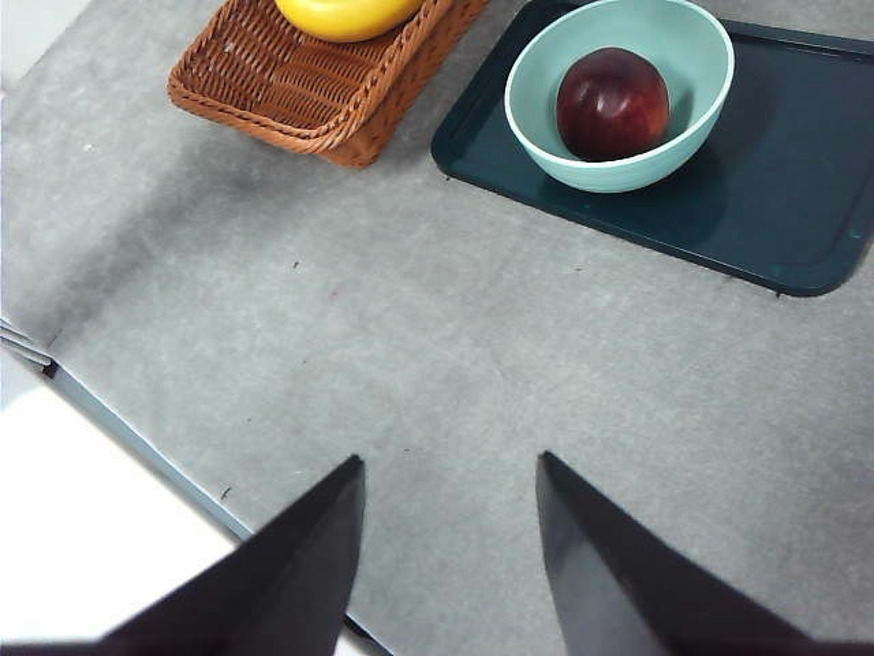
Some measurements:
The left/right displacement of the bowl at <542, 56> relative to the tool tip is 5.6cm to the right.
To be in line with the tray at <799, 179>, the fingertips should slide 18.9cm to the right.
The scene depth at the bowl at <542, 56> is 37.0cm.
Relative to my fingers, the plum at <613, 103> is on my right.
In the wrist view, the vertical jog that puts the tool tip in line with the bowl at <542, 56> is 8.9cm up.
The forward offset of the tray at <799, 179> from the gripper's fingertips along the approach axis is 23.6cm.
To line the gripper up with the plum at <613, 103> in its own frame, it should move 8.8cm to the right and 6.4cm up.
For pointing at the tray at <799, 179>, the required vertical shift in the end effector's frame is up.
